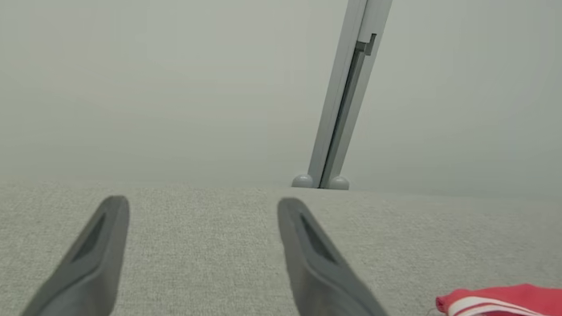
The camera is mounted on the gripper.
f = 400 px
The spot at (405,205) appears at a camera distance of seventeen inches.
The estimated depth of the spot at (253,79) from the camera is twenty-six inches.
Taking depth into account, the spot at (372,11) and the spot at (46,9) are twenty inches apart.
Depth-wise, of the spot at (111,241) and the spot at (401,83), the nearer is the spot at (111,241).
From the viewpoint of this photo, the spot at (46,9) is twenty-two inches away.
